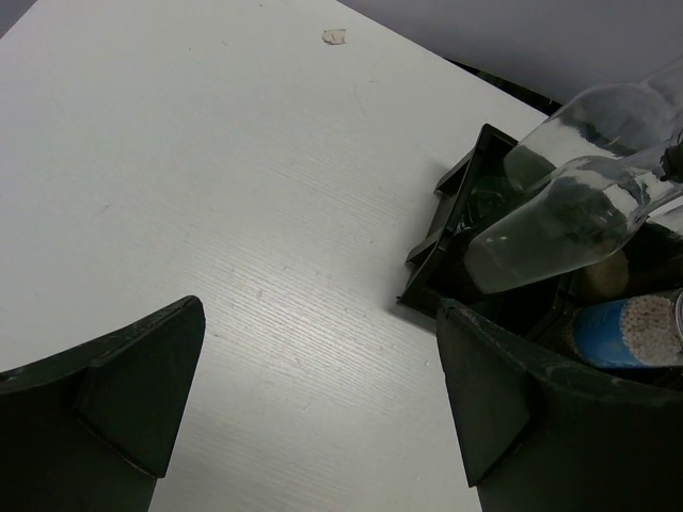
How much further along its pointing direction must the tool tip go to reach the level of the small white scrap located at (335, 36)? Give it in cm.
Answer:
About 41.8cm.
